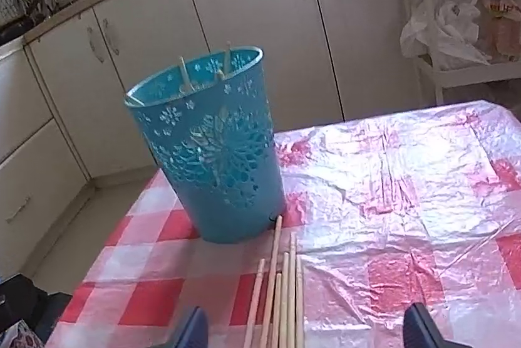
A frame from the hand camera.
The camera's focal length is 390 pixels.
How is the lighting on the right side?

Bright, with shiny glare

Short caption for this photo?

Thin sticks beside a patterned container

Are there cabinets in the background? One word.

Yes

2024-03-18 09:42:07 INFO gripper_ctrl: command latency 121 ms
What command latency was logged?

The logged command latency was 121 ms.

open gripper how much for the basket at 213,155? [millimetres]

108 millimetres

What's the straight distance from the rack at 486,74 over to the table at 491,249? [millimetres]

707 millimetres

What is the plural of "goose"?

Geese

